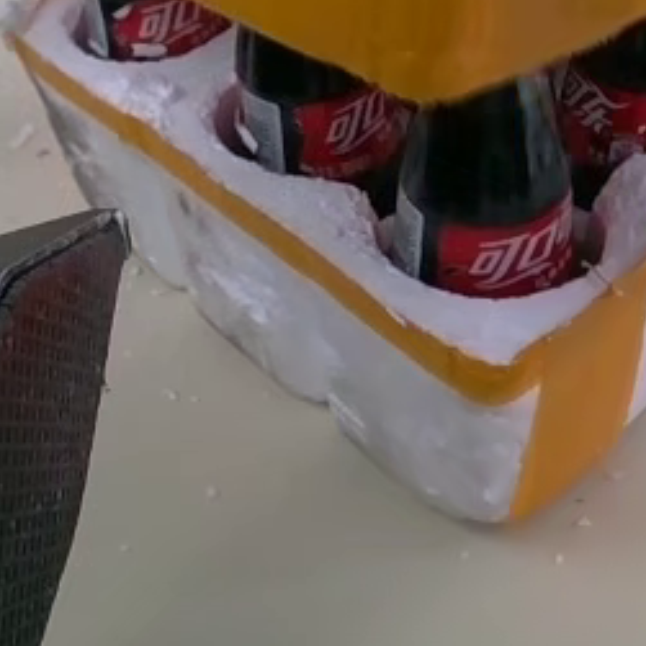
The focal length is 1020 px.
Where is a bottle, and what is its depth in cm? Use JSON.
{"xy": [485, 196], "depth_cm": 24.5}
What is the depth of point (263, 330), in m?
0.341
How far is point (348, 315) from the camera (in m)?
0.280
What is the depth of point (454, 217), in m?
0.250
